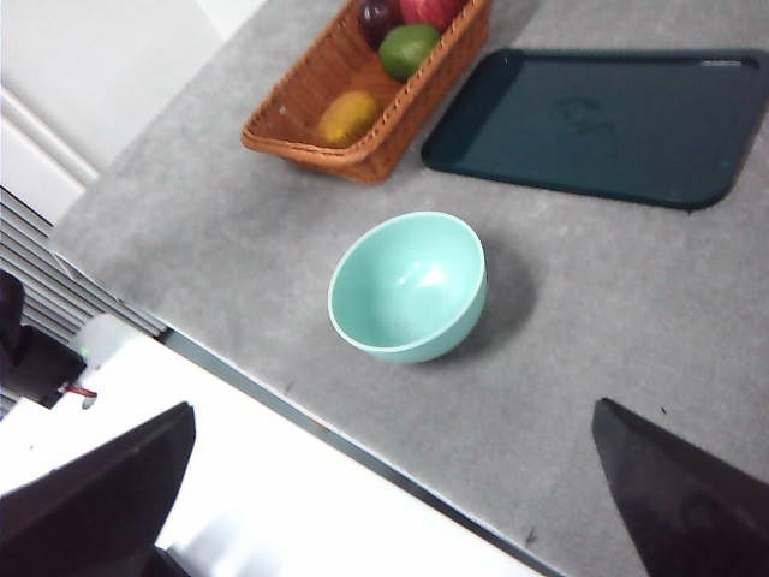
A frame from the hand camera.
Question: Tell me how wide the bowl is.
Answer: 115 mm

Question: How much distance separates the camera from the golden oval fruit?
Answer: 530 mm

